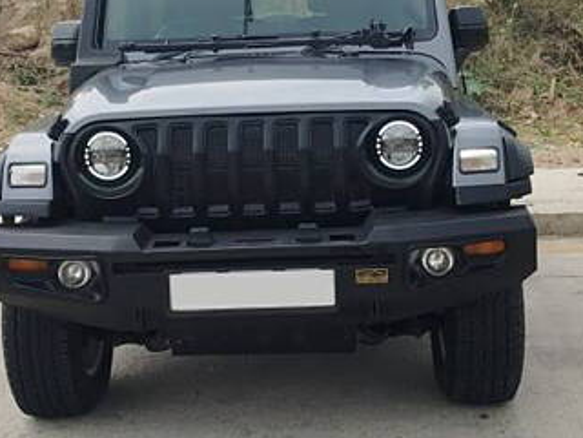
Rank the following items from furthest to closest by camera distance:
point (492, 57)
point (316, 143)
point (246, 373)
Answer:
point (492, 57)
point (246, 373)
point (316, 143)

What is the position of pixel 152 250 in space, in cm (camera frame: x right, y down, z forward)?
(-45, 10, 323)

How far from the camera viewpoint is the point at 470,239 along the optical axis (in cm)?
320

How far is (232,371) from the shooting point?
14.1 ft

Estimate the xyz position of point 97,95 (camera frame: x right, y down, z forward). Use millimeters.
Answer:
(-732, -464, 3741)

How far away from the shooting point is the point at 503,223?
3.24m

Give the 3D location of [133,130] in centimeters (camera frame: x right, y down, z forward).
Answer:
(-54, -30, 342)

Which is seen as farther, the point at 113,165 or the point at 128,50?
the point at 128,50

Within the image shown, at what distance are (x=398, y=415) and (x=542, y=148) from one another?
6176 millimetres

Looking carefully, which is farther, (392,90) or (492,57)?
(492,57)

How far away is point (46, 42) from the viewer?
12354mm

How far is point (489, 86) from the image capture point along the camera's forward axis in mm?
11128

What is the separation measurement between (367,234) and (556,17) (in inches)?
365

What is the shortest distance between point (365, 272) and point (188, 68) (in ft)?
4.32

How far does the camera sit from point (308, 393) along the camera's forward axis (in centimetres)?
402

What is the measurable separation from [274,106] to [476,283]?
903mm

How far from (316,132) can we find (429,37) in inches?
50.0

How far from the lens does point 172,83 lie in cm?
377

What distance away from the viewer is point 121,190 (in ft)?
11.1

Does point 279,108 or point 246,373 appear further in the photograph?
point 246,373

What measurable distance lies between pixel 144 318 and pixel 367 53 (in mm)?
1645

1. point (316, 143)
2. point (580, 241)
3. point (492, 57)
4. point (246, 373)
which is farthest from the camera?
point (492, 57)

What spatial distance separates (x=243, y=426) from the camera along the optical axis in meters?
3.73
